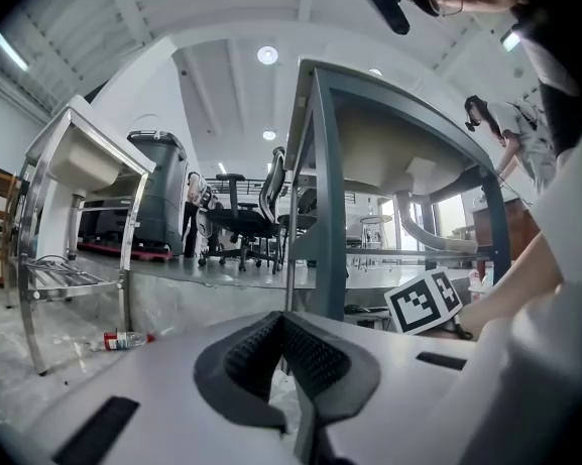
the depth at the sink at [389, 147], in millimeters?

299 millimeters or so.

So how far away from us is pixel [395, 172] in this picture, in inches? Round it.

Around 15 inches.

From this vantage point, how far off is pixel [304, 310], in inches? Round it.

19 inches.

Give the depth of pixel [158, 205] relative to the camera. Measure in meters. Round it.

I'd estimate 0.85 meters.

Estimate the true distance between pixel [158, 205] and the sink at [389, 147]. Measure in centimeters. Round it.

Around 128 centimeters.

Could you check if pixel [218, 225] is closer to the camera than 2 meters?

yes

